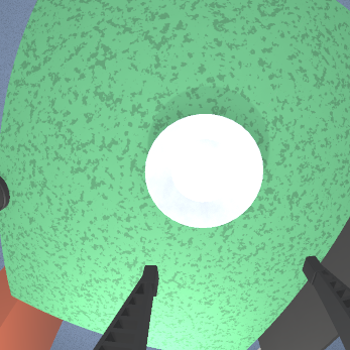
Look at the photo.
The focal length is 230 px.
* **end effector tip to the plate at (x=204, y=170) distance:** 27.6 centimeters
